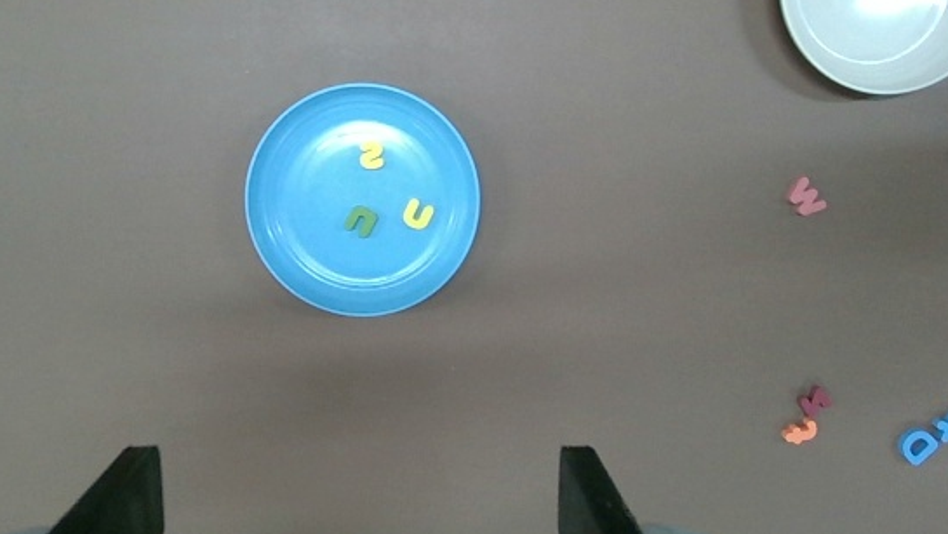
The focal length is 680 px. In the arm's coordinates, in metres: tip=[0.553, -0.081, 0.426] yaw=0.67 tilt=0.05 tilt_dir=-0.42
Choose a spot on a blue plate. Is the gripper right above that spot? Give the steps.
Blue plate: at (362, 193)
Where the gripper would land: (382, 212)
Gap right in the image ≈ -0.017 m
Gap up in the image ≈ 0.016 m
Image right, in the arm's axes = (cos(yaw), sin(yaw)) = (cos(0.67), sin(0.67)) = (0.784, 0.621)
Image up, in the arm's axes = (-sin(yaw), cos(yaw)) = (-0.621, 0.784)
Move = gap right × image right + gap up × image up = -0.017 × (0.784, 0.621) + 0.016 × (-0.621, 0.784) = (-0.023, 0.002) m
Goal = tip + move = (0.553, -0.081) + (-0.023, 0.002) = (0.530, -0.079) m
Distance to move = √((-0.023)² + 0.002²) = 0.023 m
Lined up (within 0.02 m)? 0.023 ≥ 0.02, so no
